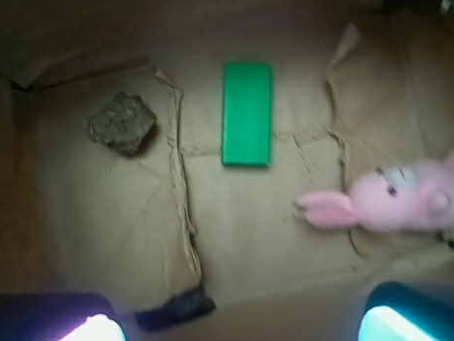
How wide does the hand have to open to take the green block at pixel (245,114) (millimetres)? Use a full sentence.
The breadth of the green block at pixel (245,114) is about 30 mm.
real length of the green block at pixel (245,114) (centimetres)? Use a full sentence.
In real life, the green block at pixel (245,114) is about 6.5 cm long.
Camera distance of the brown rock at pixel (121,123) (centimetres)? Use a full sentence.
Seen from the camera, the brown rock at pixel (121,123) lies at a depth of 19.5 cm.
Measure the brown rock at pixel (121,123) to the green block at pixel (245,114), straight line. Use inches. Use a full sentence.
The direct distance between the brown rock at pixel (121,123) and the green block at pixel (245,114) works out to 3.0 in.
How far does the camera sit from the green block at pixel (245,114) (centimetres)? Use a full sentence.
The depth of the green block at pixel (245,114) is 19.9 cm.
